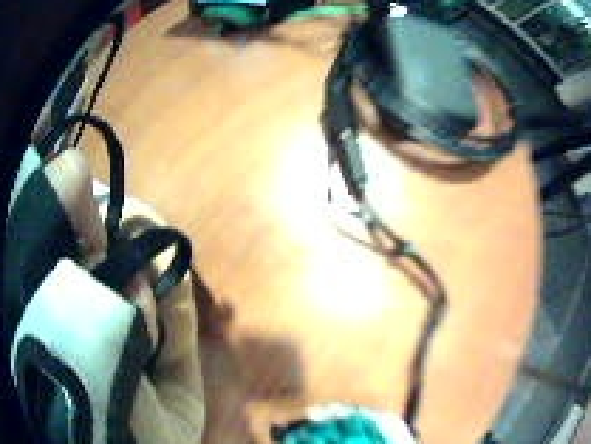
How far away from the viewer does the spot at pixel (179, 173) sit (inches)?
5.4 in
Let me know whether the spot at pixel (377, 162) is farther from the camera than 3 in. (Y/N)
Y
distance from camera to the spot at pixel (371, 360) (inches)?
4.7 in
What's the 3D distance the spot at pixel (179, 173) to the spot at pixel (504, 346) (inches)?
11.1 in
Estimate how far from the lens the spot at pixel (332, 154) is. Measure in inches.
5.4 in
